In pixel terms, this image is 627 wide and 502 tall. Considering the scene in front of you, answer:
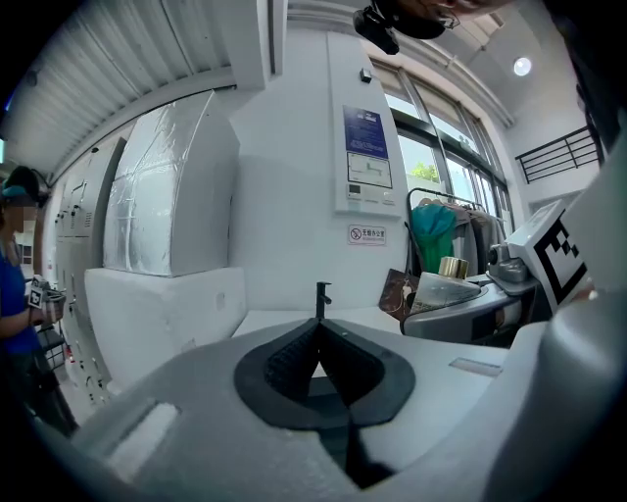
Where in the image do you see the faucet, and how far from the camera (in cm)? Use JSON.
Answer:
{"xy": [319, 299], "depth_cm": 65.3}

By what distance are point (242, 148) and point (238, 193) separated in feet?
0.985

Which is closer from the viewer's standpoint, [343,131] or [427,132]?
[343,131]

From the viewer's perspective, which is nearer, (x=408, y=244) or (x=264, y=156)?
(x=264, y=156)

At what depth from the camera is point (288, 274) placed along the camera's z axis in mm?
735

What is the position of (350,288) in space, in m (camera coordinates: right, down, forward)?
(0.190, 0.217, 0.783)

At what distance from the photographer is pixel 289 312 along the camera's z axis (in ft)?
2.312

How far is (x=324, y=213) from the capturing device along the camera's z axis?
2.572 feet

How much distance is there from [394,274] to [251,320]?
0.784 metres

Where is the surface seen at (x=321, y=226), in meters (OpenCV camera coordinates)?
(0.033, -0.119, 0.779)

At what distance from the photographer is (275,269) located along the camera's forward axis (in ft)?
2.381

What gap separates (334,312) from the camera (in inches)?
28.70

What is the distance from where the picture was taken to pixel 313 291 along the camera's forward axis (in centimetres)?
75.1

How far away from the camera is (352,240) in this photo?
0.802 meters

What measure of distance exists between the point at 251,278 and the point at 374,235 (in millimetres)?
715

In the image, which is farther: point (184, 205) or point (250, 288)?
point (250, 288)

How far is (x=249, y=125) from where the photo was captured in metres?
0.735

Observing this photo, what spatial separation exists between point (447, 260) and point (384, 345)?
0.459 feet
